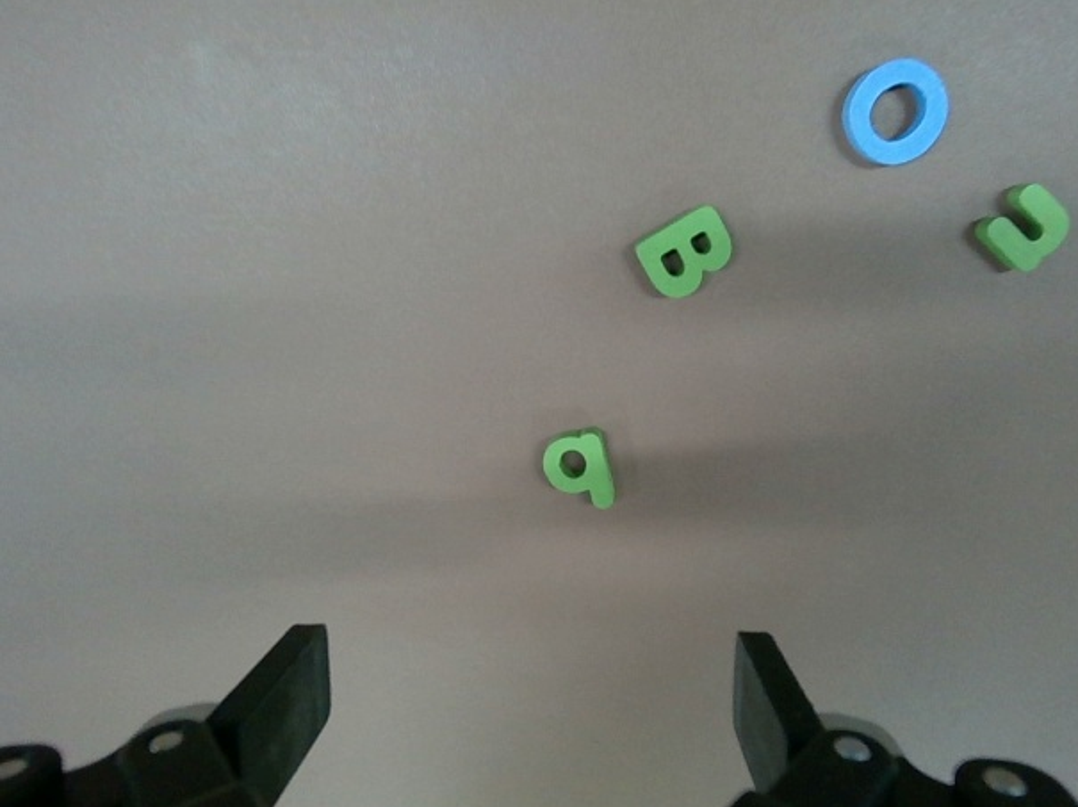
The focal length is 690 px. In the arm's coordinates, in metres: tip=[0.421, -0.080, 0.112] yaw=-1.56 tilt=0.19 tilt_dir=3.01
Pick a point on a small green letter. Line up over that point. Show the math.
Small green letter: at (588, 476)
Going straight down, the gripper lands at: (557, 481)
Gap right in the picture ≈ 0.013 m
Gap up in the picture ≈ 0.002 m
Picture right, in the arm's axes = (cos(yaw), sin(yaw)) = (cos(-1.56), sin(-1.56)) = (0.011, -1.000)
Picture up, in the arm's axes = (-sin(yaw), cos(yaw)) = (1.000, 0.011)
Move = gap right × picture right + gap up × picture up = 0.013 × (0.011, -1.000) + 0.002 × (1.000, 0.011) = (0.002, -0.013) m
Target = tip + move = (0.421, -0.080) + (0.002, -0.013) = (0.423, -0.093) m
Distance to move = √(0.002² + (-0.013)²) = 0.013 m
Lined up before moving (within 0.02 m)? 0.013 < 0.02, so yes
